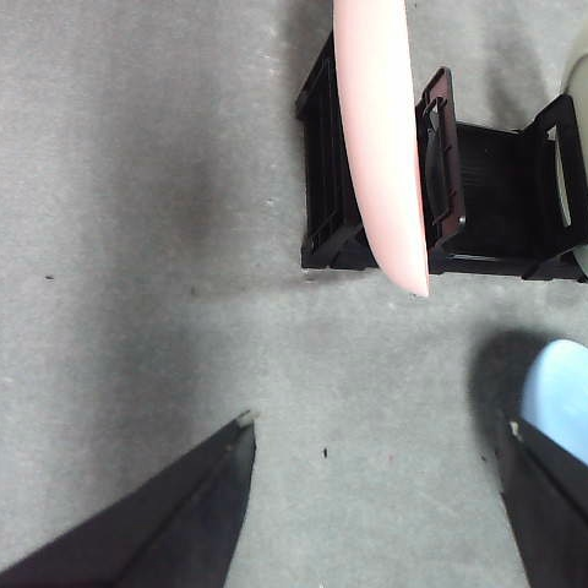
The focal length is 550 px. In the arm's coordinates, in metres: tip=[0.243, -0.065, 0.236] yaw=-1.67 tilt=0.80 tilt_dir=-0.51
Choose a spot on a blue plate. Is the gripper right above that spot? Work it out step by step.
Blue plate: at (578, 401)
Spot straight below the gripper: (233, 476)
Offset right in the picture: about 0.241 m
Offset up in the picture: about 0.054 m
Picture right, in the arm's axes = (cos(yaw), sin(yaw)) = (cos(-1.67), sin(-1.67)) = (-0.099, -0.995)
Picture up, in the arm's axes = (-sin(yaw), cos(yaw)) = (0.995, -0.099)
Move = offset right * picture right + offset up * picture up = 0.241 * (-0.099, -0.995) + 0.054 * (0.995, -0.099) = (0.030, -0.245) m
New position = tip + move = (0.243, -0.065) + (0.030, -0.245) = (0.273, -0.310) m
Length of the move = sqrt(0.030^2 + (-0.245)^2) = 0.247 m
Lined up (within 0.02 m)? 0.247 >= 0.02, so no
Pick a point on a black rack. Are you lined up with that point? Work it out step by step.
Black rack: at (499, 219)
Spot straight below the gripper: (233, 476)
Offset right in the picture: about 0.177 m
Offset up in the picture: about 0.183 m
Picture right, in the arm's axes = (cos(yaw), sin(yaw)) = (cos(-1.67), sin(-1.67)) = (-0.099, -0.995)
Picture up, in the arm's axes = (-sin(yaw), cos(yaw)) = (0.995, -0.099)
Move = offset right * picture right + offset up * picture up = 0.177 * (-0.099, -0.995) + 0.183 * (0.995, -0.099) = (0.165, -0.194) m
New position = tip + move = (0.243, -0.065) + (0.165, -0.194) = (0.408, -0.259) m
Length of the move = sqrt(0.165^2 + (-0.194)^2) = 0.255 m
Lined up (within 0.02 m)? 0.255 >= 0.02, so no
